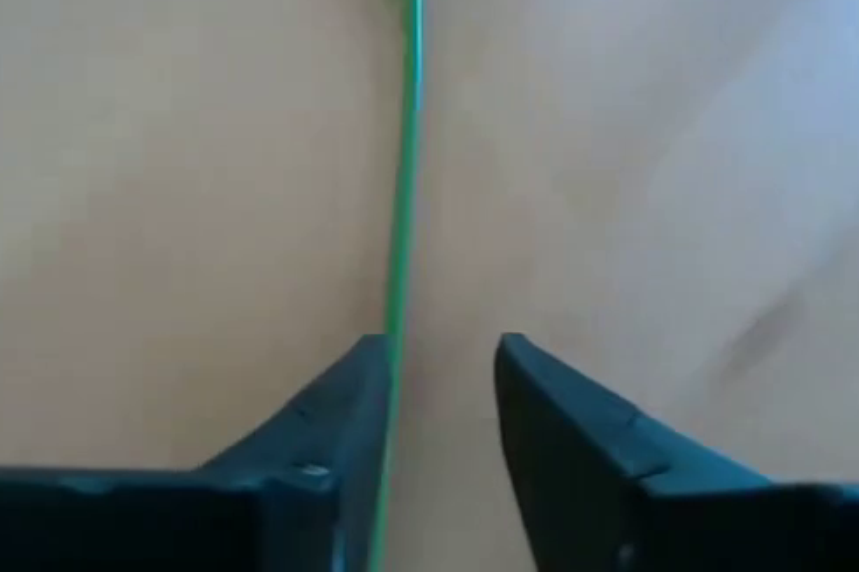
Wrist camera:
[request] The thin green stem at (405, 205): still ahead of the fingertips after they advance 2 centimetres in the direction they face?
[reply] Yes
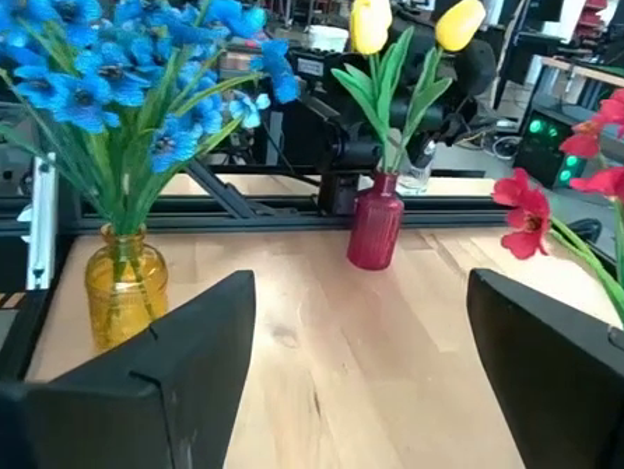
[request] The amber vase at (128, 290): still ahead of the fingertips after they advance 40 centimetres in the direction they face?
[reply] No
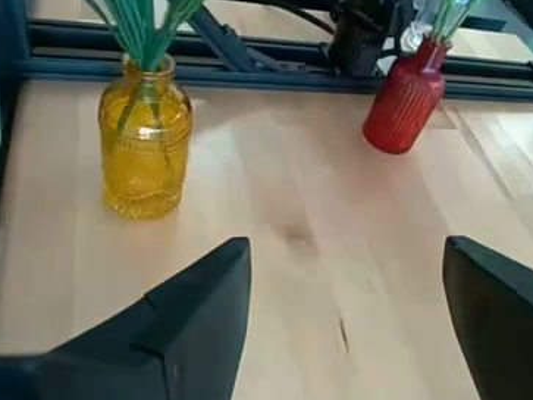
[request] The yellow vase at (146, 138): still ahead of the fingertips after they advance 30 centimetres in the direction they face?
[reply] No
